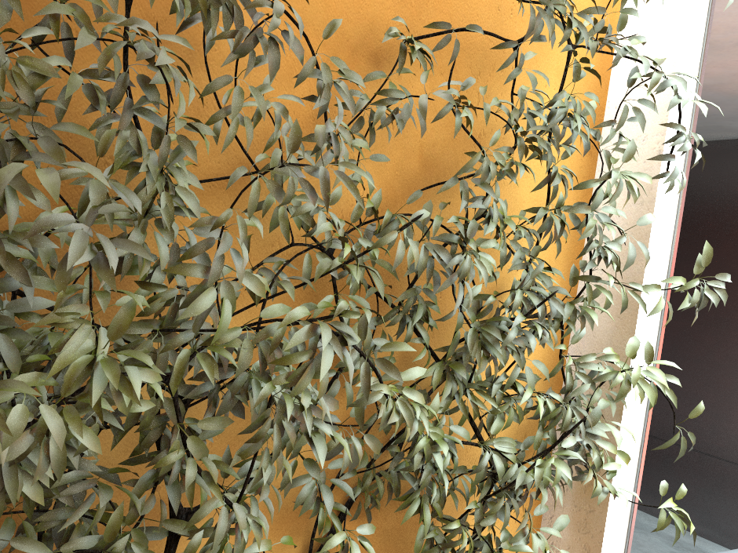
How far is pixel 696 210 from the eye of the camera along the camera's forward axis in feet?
18.0

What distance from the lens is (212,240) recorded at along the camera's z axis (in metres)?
1.22

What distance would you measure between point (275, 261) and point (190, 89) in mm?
441

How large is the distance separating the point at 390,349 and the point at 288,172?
0.39 meters

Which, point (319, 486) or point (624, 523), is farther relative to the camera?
point (624, 523)

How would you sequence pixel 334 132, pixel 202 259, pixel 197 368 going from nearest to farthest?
pixel 197 368 → pixel 202 259 → pixel 334 132

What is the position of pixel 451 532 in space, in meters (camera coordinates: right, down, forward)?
(0.22, 0.68, 1.85)

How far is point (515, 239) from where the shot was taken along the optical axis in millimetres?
1927

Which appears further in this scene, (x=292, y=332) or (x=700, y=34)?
(x=700, y=34)

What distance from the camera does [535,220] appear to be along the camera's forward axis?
1.92 meters

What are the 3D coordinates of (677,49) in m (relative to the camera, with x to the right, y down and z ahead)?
(0.96, -0.71, 2.16)

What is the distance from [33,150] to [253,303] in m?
0.54

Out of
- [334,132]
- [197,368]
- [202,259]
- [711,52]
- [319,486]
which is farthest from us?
[711,52]

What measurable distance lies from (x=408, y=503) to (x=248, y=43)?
1.19 m

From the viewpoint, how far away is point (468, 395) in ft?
6.15

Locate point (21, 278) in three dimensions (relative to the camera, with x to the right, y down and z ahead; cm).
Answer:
(-54, 0, 109)

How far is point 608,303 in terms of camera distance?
6.47ft

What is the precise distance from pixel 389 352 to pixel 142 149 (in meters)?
0.94

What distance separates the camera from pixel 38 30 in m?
1.25

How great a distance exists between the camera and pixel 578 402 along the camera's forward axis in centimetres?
196

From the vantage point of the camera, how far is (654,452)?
5.56 metres

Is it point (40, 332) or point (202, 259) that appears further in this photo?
point (202, 259)

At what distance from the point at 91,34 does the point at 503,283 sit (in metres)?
1.43
